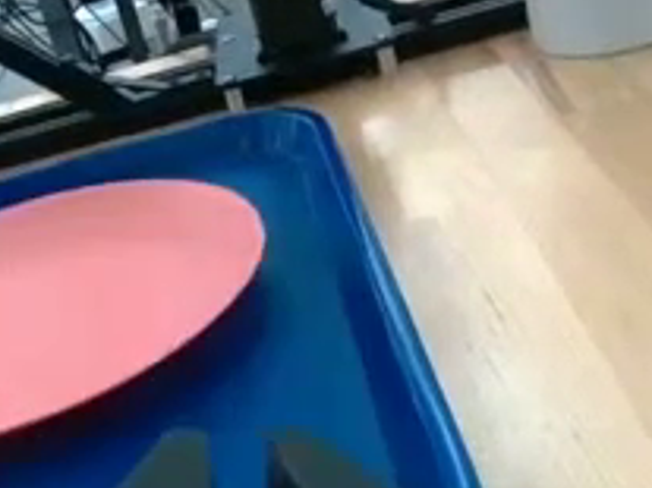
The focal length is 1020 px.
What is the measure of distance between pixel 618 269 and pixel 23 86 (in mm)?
595

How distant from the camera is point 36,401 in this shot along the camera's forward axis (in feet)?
1.362

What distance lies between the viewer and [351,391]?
395 mm

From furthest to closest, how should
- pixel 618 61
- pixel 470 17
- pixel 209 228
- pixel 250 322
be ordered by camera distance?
1. pixel 470 17
2. pixel 618 61
3. pixel 209 228
4. pixel 250 322

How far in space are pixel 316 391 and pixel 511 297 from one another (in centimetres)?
9.2

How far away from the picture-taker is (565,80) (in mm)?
634

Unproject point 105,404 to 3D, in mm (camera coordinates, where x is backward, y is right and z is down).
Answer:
(-423, -95, 69)

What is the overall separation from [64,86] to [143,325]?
392 mm

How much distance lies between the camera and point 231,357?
1.424 ft

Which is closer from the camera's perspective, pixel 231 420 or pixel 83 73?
pixel 231 420

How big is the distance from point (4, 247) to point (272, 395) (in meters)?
0.252

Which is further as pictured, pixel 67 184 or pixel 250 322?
pixel 67 184

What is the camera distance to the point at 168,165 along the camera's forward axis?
2.164ft

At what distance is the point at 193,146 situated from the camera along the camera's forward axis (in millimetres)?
658

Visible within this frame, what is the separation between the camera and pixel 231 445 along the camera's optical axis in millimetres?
379

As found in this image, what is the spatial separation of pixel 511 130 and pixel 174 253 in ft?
0.663

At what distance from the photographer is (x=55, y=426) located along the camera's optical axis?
1.362 ft

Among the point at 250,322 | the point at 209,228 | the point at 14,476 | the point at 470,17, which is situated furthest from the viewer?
the point at 470,17

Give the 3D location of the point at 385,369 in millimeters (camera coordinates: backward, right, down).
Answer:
(-390, 21, 48)

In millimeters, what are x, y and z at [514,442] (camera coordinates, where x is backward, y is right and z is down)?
(-352, 62, 67)

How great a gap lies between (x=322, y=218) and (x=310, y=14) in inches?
10.15

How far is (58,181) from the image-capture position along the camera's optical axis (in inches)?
26.14

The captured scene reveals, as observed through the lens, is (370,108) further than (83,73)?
No
